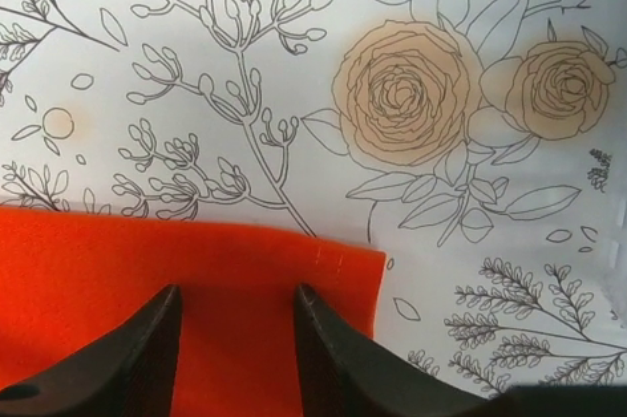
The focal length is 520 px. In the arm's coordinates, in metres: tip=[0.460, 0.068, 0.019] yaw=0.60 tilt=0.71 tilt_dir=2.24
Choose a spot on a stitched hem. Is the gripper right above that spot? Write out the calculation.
Stitched hem: at (334, 270)
Going straight down, the gripper lands at: (236, 293)
Error right in the image: about 0.028 m
Error up in the image: about 0.007 m
Image right, in the arm's axes = (cos(yaw), sin(yaw)) = (cos(0.60), sin(0.60)) = (0.825, 0.565)
Image up, in the arm's axes = (-sin(yaw), cos(yaw)) = (-0.565, 0.825)
Move = error right * image right + error up * image up = 0.028 * (0.825, 0.565) + 0.007 * (-0.565, 0.825) = (0.019, 0.022) m
Goal = tip + move = (0.460, 0.068) + (0.019, 0.022) = (0.479, 0.090) m
Length of the move = sqrt(0.019^2 + 0.022^2) = 0.029 m
Lined up (within 0.02 m)? 0.029 >= 0.02, so no
